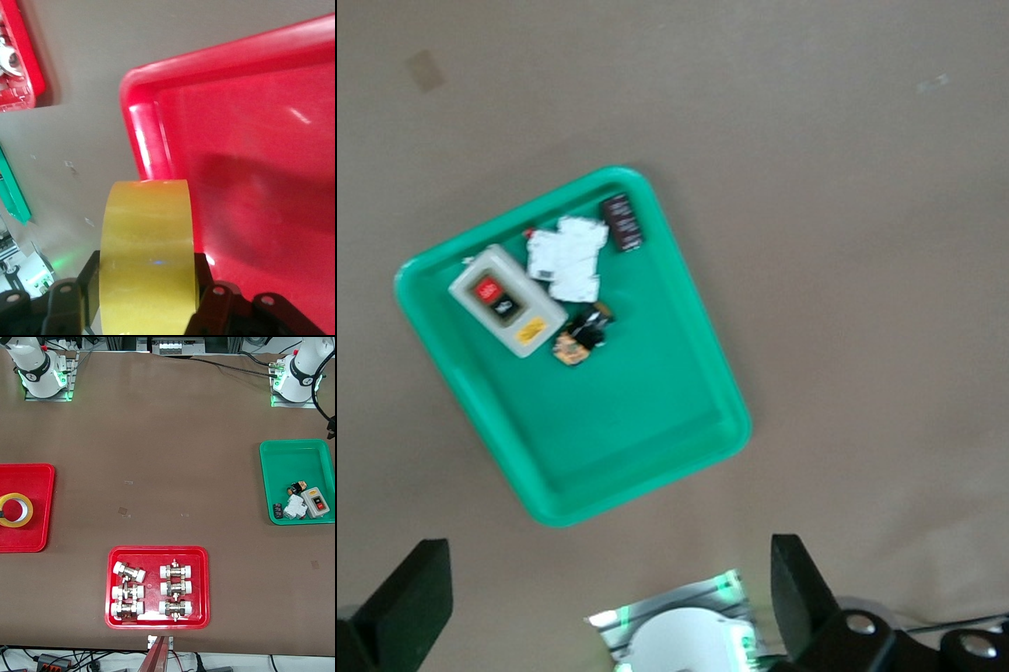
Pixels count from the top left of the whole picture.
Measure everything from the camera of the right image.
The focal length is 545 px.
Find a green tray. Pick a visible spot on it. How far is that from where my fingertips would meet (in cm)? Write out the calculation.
Where the fingertips would meet: pixel (614, 547), depth ≈ 16.4 cm
Green tray: pixel (658, 449), depth ≈ 61.6 cm
Ahead = object depth − fingertip depth = 61.6 − 16.4 = 45.2 cm
Right of the fingertips ≈ 2.2 cm
Down from the fingertips ≈ 5.9 cm
Distance = √(ahead² + right² + down²) = √(45.2² + 2.2² + 5.9²) = 45.6 cm
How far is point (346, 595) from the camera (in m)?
0.65
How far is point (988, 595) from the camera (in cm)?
74.0
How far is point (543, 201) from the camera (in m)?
0.51
